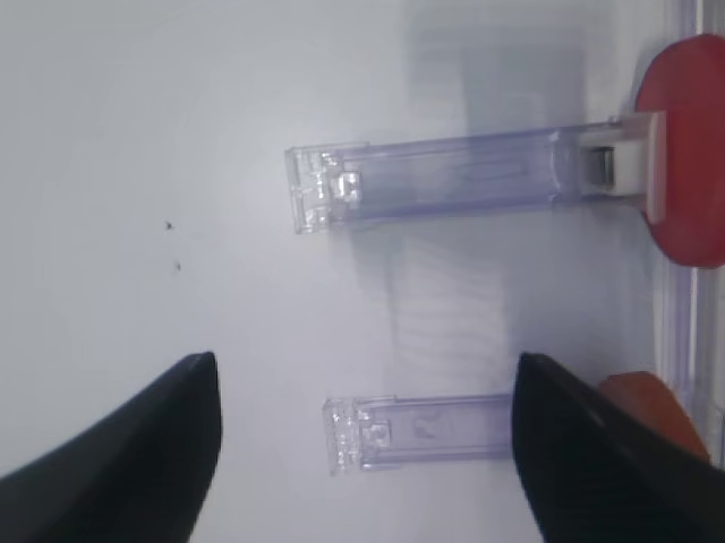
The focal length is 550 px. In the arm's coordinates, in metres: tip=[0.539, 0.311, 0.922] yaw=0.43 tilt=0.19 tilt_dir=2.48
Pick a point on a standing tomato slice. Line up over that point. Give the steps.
Standing tomato slice: pixel (685, 158)
Spot straight below the gripper: (390, 245)
Offset right in the picture ~ 0.100 m
Offset up in the picture ~ 0.042 m
Picture right, in the arm's axes = (cos(yaw), sin(yaw)) = (cos(0.43), sin(0.43)) = (0.909, 0.417)
Picture up, in the arm's axes = (-sin(yaw), cos(yaw)) = (-0.417, 0.909)
Move = offset right * picture right + offset up * picture up = 0.100 * (0.909, 0.417) + 0.042 * (-0.417, 0.909) = (0.073, 0.080) m
Target = tip + move = (0.539, 0.311) + (0.073, 0.080) = (0.612, 0.391) m
Distance to move = sqrt(0.073**2 + 0.080**2) = 0.108 m
Lined up already (within 0.02 m)? 0.108 >= 0.02, so no
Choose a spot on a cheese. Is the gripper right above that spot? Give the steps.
Cheese: pixel (646, 407)
Spot straight below the gripper: (390, 245)
Offset right in the picture ~ 0.095 m
Offset up in the picture ~ -0.047 m
Picture right, in the arm's axes = (cos(yaw), sin(yaw)) = (cos(0.43), sin(0.43)) = (0.909, 0.417)
Picture up, in the arm's axes = (-sin(yaw), cos(yaw)) = (-0.417, 0.909)
Move = offset right * picture right + offset up * picture up = 0.095 * (0.909, 0.417) + (-0.047) * (-0.417, 0.909) = (0.106, -0.003) m
Target = tip + move = (0.539, 0.311) + (0.106, -0.003) = (0.645, 0.308) m
Distance to move = sqrt(0.106**2 + (-0.003)**2) = 0.106 m
Lined up (within 0.02 m)? 0.106 >= 0.02, so no
